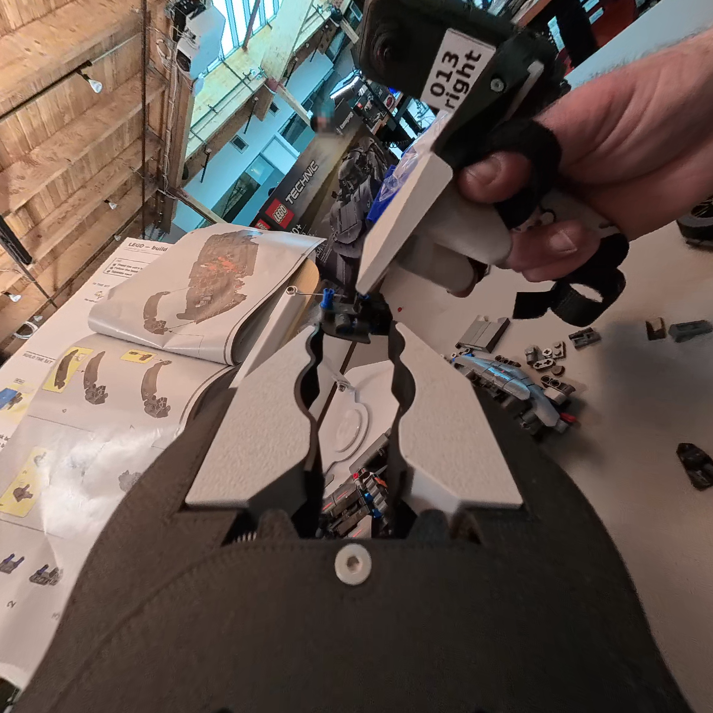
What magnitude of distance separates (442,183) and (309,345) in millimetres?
88

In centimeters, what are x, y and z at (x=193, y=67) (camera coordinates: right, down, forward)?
(-190.6, -337.1, 349.3)

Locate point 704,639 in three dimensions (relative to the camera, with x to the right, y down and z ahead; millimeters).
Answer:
(151, 123, 130)

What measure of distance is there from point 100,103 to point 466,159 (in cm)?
591.7

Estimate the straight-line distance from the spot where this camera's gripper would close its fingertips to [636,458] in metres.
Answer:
0.185

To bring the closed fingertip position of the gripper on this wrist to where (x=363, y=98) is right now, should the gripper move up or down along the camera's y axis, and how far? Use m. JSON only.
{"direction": "up", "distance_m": 2.284}

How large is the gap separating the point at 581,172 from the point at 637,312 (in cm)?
13.6

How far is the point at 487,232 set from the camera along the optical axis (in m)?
0.139

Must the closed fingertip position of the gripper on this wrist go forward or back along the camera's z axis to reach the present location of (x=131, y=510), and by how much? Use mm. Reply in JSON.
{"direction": "back", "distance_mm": 91}

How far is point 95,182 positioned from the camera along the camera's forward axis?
4.607m

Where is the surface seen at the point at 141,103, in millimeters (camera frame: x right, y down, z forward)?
(-2936, -3454, 4089)

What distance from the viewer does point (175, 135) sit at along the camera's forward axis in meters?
4.712

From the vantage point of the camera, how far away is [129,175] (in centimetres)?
487.4

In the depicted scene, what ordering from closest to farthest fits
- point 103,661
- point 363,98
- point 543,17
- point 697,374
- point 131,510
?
point 103,661, point 131,510, point 697,374, point 543,17, point 363,98

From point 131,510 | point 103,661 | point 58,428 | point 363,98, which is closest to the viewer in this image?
point 103,661

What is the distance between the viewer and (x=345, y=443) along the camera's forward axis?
392 mm

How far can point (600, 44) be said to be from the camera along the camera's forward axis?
1.491 metres

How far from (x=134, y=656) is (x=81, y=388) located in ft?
1.151

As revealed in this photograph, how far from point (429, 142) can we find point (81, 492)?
63.0 centimetres

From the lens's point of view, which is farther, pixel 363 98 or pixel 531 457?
pixel 363 98

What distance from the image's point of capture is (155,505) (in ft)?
0.201

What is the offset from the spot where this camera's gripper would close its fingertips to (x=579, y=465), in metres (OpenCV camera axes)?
(0.147, 0.087, 0.046)

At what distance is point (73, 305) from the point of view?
0.390 metres

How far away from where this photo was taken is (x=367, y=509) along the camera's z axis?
22.4cm

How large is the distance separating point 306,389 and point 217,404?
0.027 metres

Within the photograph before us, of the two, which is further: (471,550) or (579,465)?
(579,465)

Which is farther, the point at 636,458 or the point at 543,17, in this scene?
the point at 543,17
